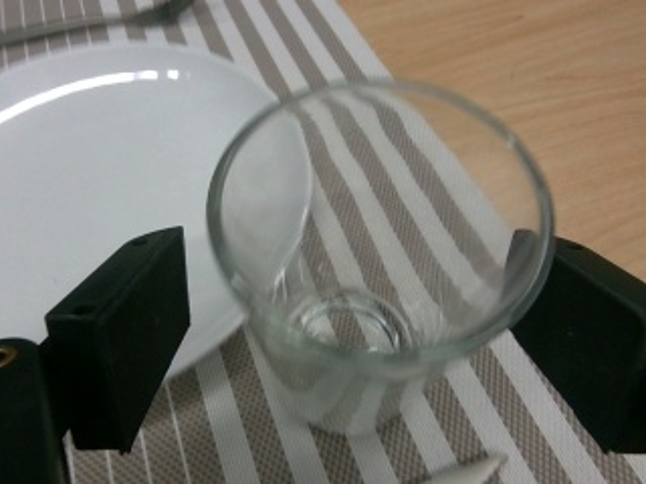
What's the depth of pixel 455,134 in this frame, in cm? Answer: Somewhere near 10.3 cm.
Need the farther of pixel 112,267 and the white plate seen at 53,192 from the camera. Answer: the white plate seen at 53,192
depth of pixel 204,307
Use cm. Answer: Estimated at 17.1 cm.
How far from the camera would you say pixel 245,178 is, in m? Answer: Roughly 0.098 m.
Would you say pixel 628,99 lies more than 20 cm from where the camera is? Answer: Yes
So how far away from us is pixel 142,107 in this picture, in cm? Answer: About 23.8 cm.
